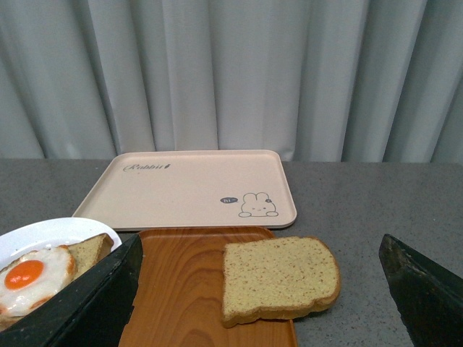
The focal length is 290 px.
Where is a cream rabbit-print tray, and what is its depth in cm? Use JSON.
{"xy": [185, 188], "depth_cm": 56.4}
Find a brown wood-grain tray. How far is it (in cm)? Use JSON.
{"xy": [177, 303], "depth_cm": 34.9}
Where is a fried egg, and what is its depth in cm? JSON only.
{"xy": [34, 277], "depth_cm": 32.5}
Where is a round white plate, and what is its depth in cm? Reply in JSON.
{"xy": [52, 233], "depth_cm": 43.1}
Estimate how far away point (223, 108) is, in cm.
61.9
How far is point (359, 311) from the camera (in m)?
0.339
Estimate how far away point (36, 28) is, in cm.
52.8
